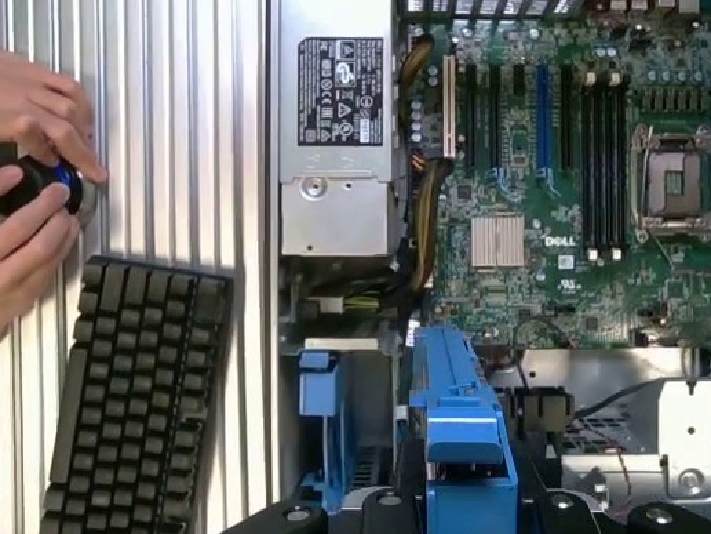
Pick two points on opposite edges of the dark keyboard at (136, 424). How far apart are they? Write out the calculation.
Physical size ≈ 12.3 cm
Edges: (61, 410), (203, 437)
Size in pixels = √((203 - 61)² + (437 - 410)²) = 145 px
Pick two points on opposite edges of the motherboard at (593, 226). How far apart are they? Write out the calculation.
Physical size ≈ 29.1 cm
Edges: (590, 12), (596, 346)
Size in pixels = √((596 - 590)² + (346 - 12)²) = 334 px
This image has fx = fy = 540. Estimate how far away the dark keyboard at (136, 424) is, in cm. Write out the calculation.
Distance from the camera = focal length × physical size / size in pixels = 540 × 12.3 / 145 = 45.8 cm
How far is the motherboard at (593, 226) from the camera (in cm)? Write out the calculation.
Distance from the camera = focal length × physical size / size in pixels = 540 × 29.1 / 334 = 47.0 cm
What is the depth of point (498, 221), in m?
0.463
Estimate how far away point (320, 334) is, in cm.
34.3
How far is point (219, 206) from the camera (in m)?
0.487
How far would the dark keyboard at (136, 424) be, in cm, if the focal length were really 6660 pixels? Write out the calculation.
Distance from the camera = focal length × physical size / size in pixels = 6660 × 12.3 / 145 = 565.0 cm
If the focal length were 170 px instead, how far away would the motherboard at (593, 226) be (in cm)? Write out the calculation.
Distance from the camera = focal length × physical size / size in pixels = 170 × 29.1 / 334 = 14.8 cm
